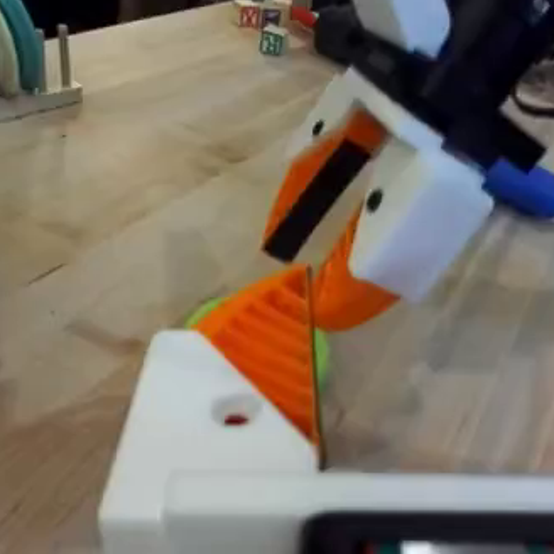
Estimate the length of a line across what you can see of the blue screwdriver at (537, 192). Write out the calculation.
Physical span ≈ 4.3 cm
Endpoints: (528, 213), (548, 171)
Apparent span = √((548 − 528)² + (213 − 171)²) = 47 px
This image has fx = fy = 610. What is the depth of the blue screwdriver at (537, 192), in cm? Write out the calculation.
Distance from the camera = focal length × physical span ÷ apparent span = 610 × 4.3 ÷ 47 = 55.8 cm
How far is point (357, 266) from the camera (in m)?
0.253
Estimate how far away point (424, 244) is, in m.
0.246
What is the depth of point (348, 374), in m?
0.387
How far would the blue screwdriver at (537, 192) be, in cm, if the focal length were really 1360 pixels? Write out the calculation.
Distance from the camera = focal length × physical span ÷ apparent span = 1360 × 4.3 ÷ 47 = 124.4 cm
